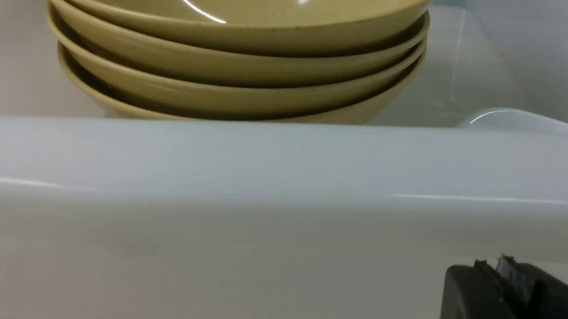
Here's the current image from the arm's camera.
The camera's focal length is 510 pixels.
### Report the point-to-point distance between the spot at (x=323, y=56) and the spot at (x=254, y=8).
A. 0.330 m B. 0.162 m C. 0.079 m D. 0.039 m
B

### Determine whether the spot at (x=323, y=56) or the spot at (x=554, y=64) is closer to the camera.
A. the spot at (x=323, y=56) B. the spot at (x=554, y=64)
A

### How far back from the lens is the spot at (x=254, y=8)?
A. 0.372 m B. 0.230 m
A

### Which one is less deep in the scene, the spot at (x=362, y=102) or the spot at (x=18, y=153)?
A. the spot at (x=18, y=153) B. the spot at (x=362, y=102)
A

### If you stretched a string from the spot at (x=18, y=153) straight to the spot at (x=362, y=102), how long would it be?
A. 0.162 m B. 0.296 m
A

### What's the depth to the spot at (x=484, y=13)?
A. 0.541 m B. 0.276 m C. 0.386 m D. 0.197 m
A

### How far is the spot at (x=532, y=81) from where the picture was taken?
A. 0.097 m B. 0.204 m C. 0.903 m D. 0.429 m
D

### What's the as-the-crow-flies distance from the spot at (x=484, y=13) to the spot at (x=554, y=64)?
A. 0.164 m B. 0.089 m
A

